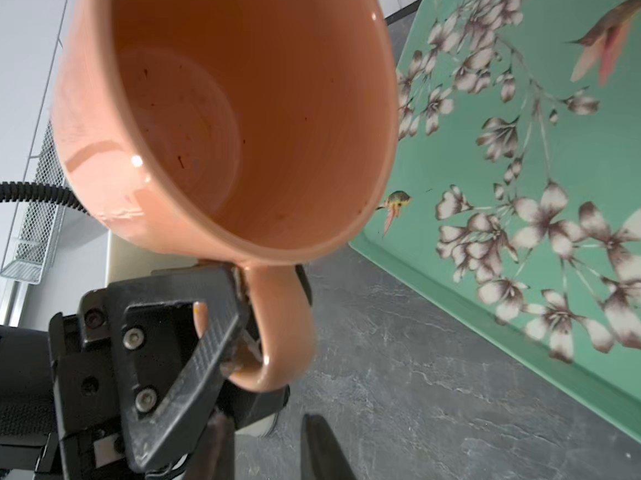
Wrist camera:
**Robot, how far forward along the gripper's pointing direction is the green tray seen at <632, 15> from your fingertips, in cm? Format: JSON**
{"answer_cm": 21.4}

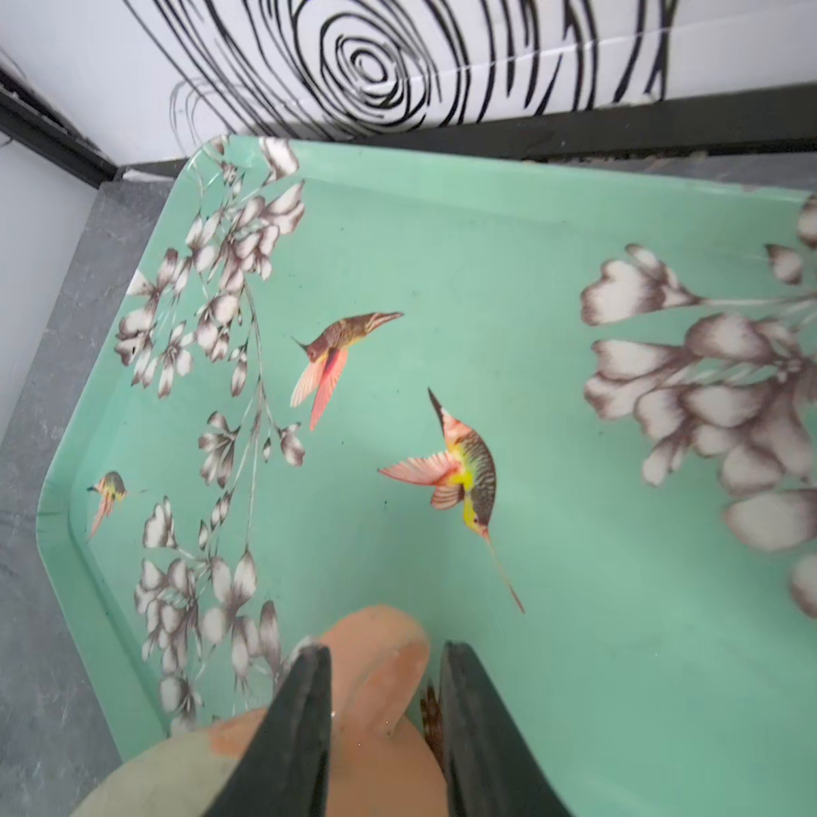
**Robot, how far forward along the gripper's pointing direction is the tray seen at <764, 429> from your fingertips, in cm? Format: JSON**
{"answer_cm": 5.0}

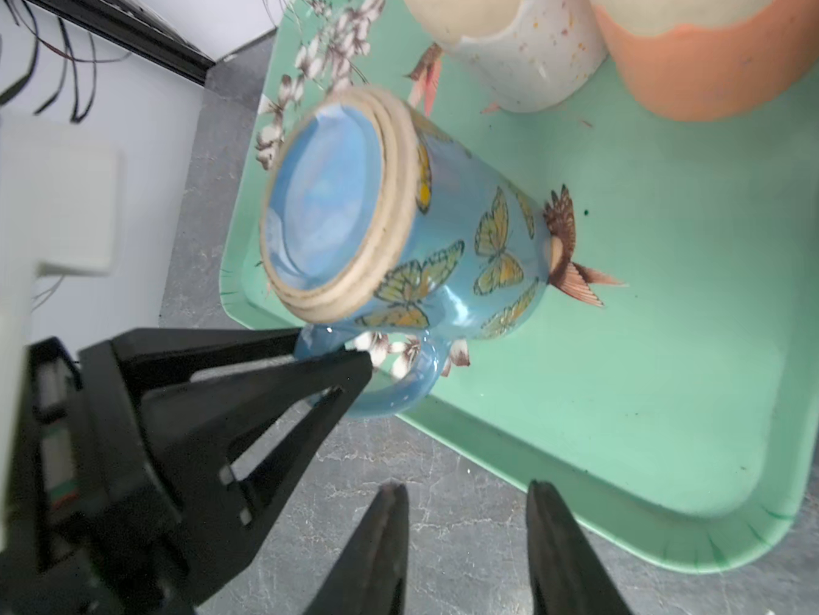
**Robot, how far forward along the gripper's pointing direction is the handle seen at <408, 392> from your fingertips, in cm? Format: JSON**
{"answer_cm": 9.6}

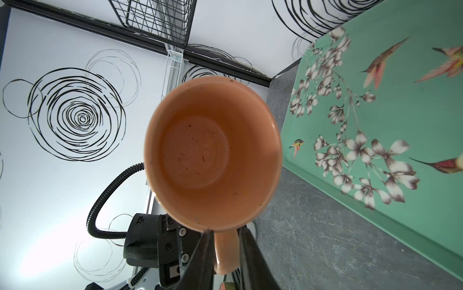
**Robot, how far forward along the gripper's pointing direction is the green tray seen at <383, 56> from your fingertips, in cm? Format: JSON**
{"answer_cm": 22.6}

